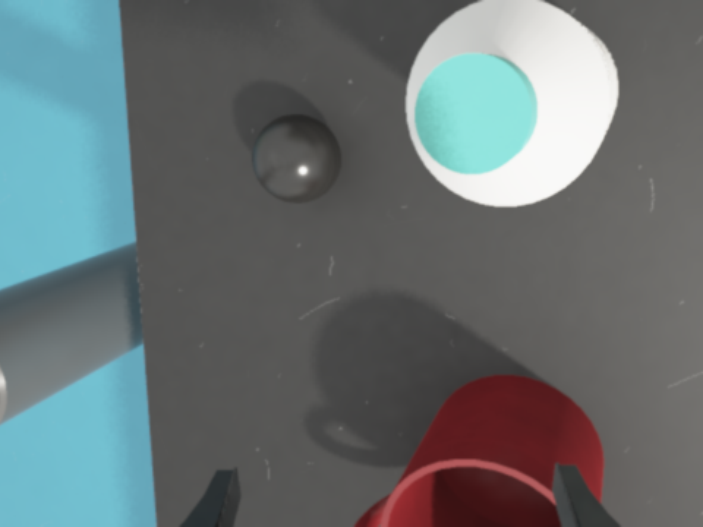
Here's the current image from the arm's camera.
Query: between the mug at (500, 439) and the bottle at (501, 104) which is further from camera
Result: mug
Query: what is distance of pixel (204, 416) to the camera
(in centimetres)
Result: 42.4
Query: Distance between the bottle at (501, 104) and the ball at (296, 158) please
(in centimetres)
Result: 15.6
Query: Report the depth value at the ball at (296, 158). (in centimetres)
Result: 30.5
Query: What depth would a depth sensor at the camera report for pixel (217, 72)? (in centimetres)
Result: 35.5
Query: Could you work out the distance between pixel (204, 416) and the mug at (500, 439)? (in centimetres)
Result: 21.3
